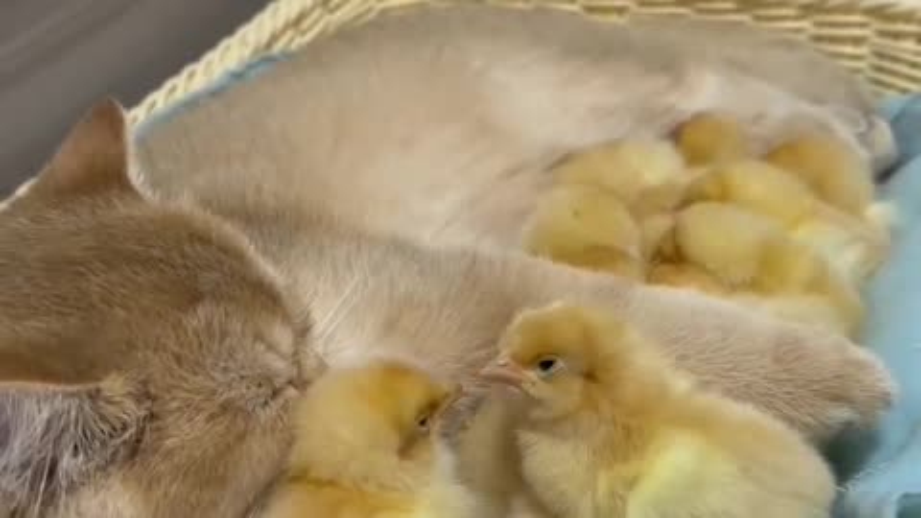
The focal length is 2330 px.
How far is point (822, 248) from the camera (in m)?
0.817
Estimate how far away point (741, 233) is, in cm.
79.9
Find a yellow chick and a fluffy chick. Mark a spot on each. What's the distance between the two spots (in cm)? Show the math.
Yellow chick: pixel (762, 261), depth ~ 79.9 cm
Fluffy chick: pixel (797, 213), depth ~ 83.3 cm
Gap in the image plane ~ 2.4 cm
Depth gap = 83.3 - 79.9 = 3.4 cm
Total distance = sqrt(gap in the image plane**2 + depth gap**2) = sqrt(2.4**2 + 3.4**2) = 4.2 cm
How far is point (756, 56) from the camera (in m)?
0.967
